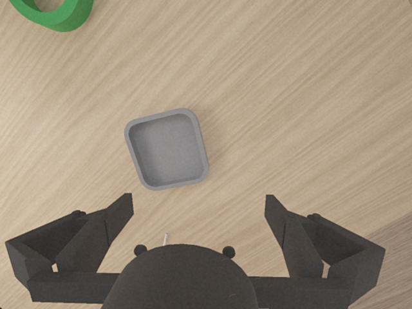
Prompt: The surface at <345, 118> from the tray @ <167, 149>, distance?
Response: 26.2 cm

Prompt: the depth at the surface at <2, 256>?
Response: 38.2 cm

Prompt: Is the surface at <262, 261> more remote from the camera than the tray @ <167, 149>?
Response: yes

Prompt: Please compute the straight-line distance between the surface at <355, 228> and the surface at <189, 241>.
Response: 28.4 cm

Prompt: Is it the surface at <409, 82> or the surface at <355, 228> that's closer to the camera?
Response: the surface at <409, 82>

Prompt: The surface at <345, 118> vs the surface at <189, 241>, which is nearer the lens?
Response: the surface at <345, 118>

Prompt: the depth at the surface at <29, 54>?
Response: 26.4 cm

